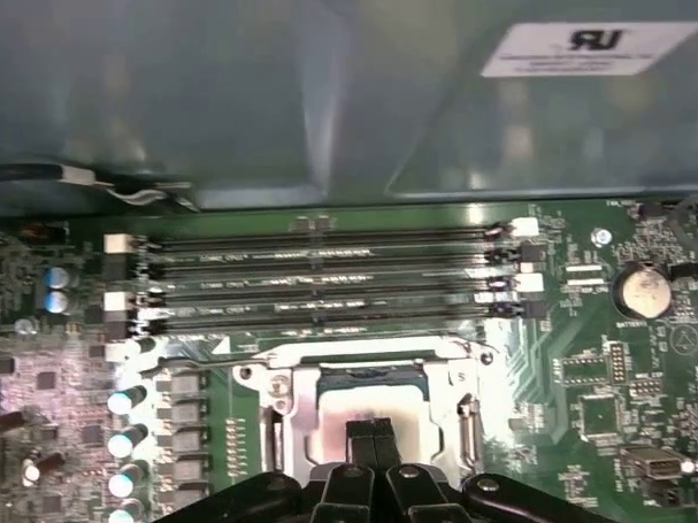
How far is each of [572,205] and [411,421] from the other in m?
0.110

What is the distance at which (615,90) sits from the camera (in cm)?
9.2

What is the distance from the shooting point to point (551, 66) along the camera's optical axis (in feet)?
0.265

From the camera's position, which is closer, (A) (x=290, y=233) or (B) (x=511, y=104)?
(B) (x=511, y=104)

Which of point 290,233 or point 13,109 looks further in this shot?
point 290,233

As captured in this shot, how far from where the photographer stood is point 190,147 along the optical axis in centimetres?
12.2

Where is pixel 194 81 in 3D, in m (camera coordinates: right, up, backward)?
(-0.029, 0.034, -0.085)

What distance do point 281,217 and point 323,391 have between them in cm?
6.8

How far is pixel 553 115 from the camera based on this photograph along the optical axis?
10.4cm

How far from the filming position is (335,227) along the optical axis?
18.0 cm

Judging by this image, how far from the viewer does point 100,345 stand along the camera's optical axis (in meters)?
0.171

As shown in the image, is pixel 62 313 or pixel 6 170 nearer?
pixel 6 170

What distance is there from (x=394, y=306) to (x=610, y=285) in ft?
0.296

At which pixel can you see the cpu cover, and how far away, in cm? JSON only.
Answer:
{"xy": [444, 377], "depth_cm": 17.3}

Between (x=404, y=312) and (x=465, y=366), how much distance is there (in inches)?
1.22

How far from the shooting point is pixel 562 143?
4.89 inches

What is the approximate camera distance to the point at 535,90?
9.0 centimetres

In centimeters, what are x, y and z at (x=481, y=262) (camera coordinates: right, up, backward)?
(5.2, 0.0, -18.1)
